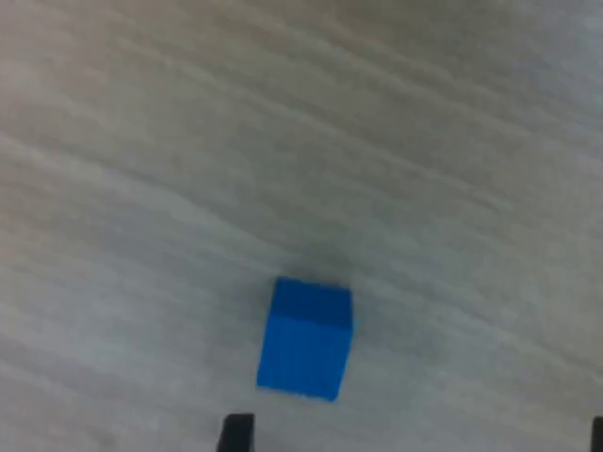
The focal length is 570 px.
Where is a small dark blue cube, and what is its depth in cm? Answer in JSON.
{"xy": [308, 327], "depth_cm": 16.7}
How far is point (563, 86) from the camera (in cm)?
16.3
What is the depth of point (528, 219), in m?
0.177
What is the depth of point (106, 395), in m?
0.212
